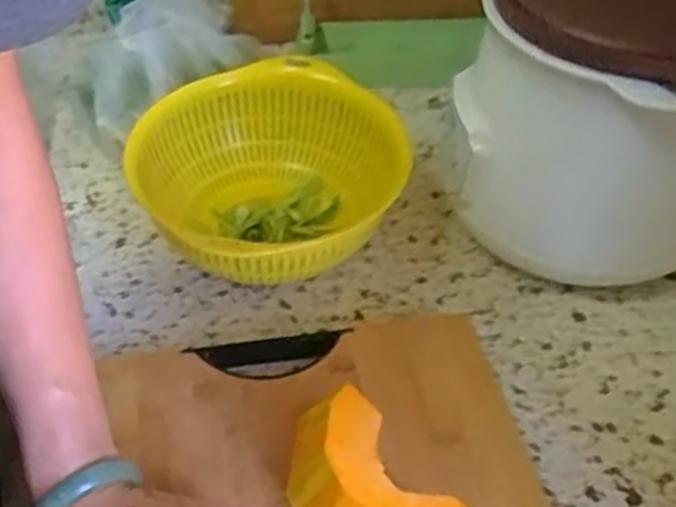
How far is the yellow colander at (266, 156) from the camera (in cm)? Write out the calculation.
Opposite edges: (121, 158), (414, 158)
Real size ~ 23.6 cm
Size in the image = 414 - 121 = 293 px
Focal length ~ 800 px
Distance = focal length * real size / size in the image = 800 * 23.6 / 293 = 64.4 cm
